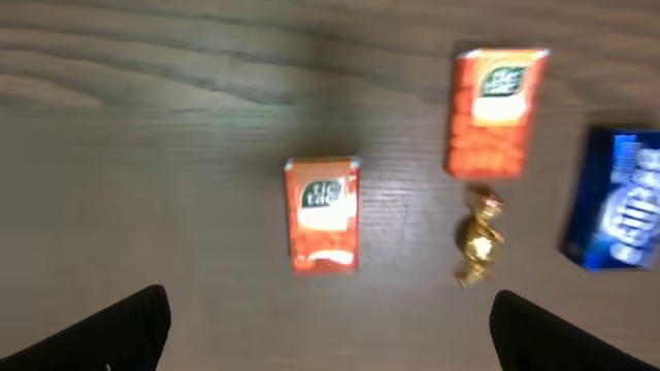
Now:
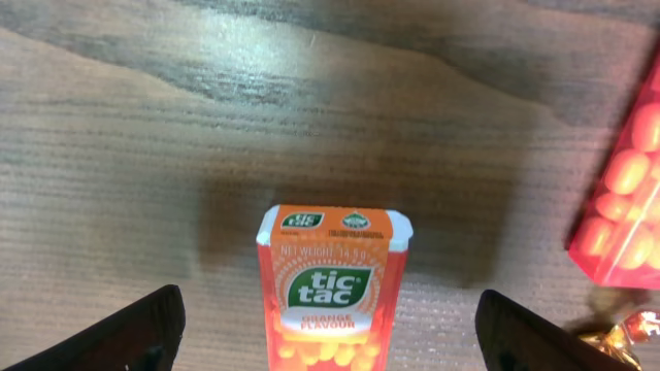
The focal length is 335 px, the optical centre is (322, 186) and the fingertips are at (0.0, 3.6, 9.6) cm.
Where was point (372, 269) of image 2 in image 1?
[343, 178]
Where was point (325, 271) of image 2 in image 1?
[320, 183]
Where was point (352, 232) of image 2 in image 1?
[331, 161]
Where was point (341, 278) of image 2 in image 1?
[328, 186]
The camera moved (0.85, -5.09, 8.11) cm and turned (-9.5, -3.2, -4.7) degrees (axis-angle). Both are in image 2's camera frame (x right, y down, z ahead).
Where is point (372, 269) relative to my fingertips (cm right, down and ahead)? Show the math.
In image 1: (343, 178)
Lens distortion: small
Corrected for the turn = (343, 178) rotated by (9.5, 3.2, 4.7) degrees = (365, 124)
Shift in y = 124 − 269 = -145 px
Pixels from centre = 124 − 186 = -62 px
Depth = (focal length × move down − pixels from centre × move ahead) ÷ shift = (335 × (-5.09) − (-62) × 8.11) ÷ (-145) = (-1705.15 − (-502.82)) ÷ (-145) = -1202.33 ÷ (-145) = 8.3 cm
Right of the camera = (x − centre x) × depth ÷ focal length = (372 − 322) × 8.3 ÷ 335 = 1.2 cm
Down from the camera = (y − centre y) × depth ÷ focal length = (269 − 186) × 8.3 ÷ 335 = 2.1 cm
Offset = (right, down, depth) − fingertips = (1.2, 2.1, 8.3) − (0.0, 3.6, 9.6) = (1.2, -1.5, -1.3) cm
Between the fingers? no
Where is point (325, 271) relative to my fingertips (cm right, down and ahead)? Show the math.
In image 1: (320, 183)
Lens distortion: small
Corrected for the turn = (320, 183) rotated by (9.5, 3.2, 4.7) degrees = (341, 127)
Shift in y = 127 − 271 = -144 px
Pixels from centre = 127 − 186 = -59 px
Depth = (focal length × move down − pixels from centre × move ahead) ÷ shift = (335 × (-5.09) − (-59) × 8.11) ÷ (-144) = (-1705.15 − (-478.49)) ÷ (-144) = -1226.66 ÷ (-144) = 8.5 cm
Right of the camera = (x − centre x) × depth ÷ focal length = (325 − 322) × 8.5 ÷ 335 = 0.1 cm
Down from the camera = (y − centre y) × depth ÷ focal length = (271 − 186) × 8.5 ÷ 335 = 2.2 cm
Offset = (right, down, depth) − fingertips = (0.1, 2.2, 8.5) − (0.0, 3.6, 9.6) = (0.1, -1.4, -1.1) cm
Between the fingers? maybe
